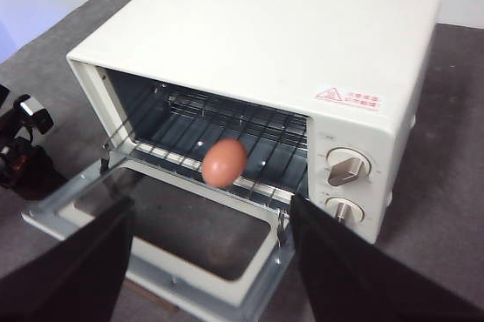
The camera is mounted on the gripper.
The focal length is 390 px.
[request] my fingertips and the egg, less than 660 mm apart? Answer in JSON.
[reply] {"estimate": true}
